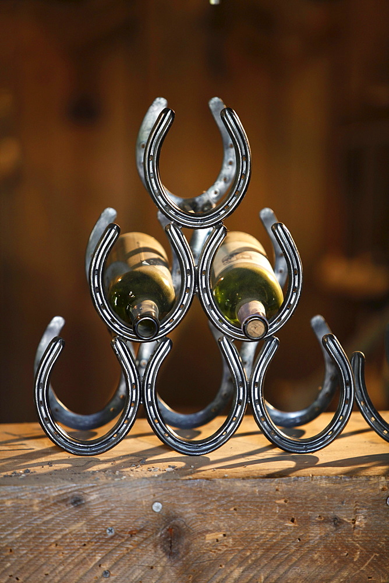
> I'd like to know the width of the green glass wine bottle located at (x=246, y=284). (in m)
About 0.078 m
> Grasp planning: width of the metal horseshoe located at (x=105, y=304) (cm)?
About 12.2 cm
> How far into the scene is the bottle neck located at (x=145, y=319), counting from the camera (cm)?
About 86.2 cm
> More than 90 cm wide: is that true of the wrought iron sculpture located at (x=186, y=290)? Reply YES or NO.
NO
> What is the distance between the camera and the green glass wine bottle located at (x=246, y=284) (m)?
About 0.925 m
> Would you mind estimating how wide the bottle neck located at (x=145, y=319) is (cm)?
About 3.0 cm
